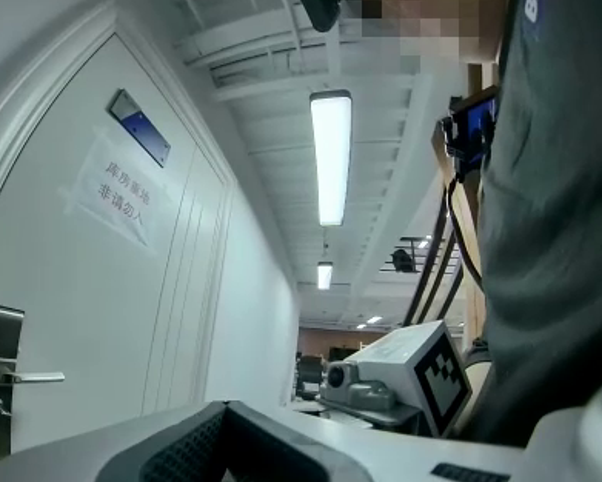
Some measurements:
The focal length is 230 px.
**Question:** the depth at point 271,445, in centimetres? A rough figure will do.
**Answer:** Point 271,445 sits about 6 centimetres away.

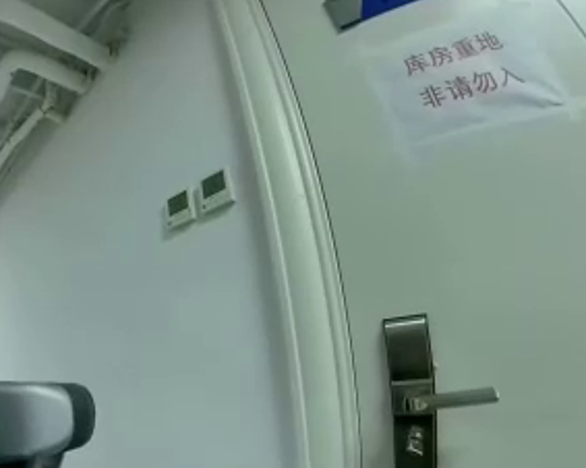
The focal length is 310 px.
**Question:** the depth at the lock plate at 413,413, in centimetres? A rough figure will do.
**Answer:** The lock plate at 413,413 sits about 46 centimetres away.

